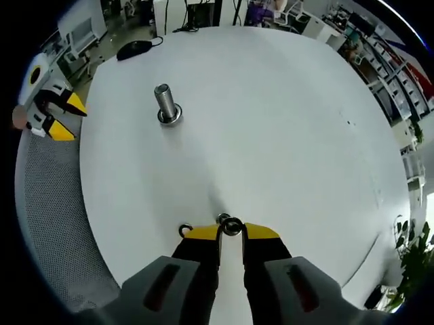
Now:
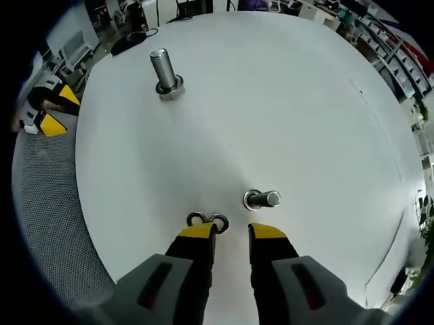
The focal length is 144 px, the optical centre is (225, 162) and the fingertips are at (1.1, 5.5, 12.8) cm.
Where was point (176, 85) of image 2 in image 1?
[176, 115]
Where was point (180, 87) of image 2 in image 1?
[179, 116]
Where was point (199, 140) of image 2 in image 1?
[192, 166]
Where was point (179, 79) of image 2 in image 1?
[179, 109]
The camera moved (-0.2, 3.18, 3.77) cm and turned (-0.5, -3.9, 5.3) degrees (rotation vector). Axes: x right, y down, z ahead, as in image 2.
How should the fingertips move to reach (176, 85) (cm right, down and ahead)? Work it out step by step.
Match in image 1: (176, 115)
Lens distortion: too large to triangulate
Estimated depth ≈ 14.8 cm
Right of the camera ≈ -5.9 cm
Down from the camera ≈ -9.2 cm
Offset = (right, down, depth) - fingertips = (-5.9, -9.2, 14.8) - (1.1, 5.5, 12.8) = (-7.0, -14.7, 2.0) cm
Is that point where the fingertips would close? no
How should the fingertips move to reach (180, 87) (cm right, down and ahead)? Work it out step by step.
Match in image 1: (179, 116)
Lens distortion: too large to triangulate
Estimated depth ≈ 15.1 cm
Right of the camera ≈ -5.5 cm
Down from the camera ≈ -9.2 cm
Offset = (right, down, depth) - fingertips = (-5.5, -9.2, 15.1) - (1.1, 5.5, 12.8) = (-6.6, -14.7, 2.3) cm
Is that point where the fingertips would close? no
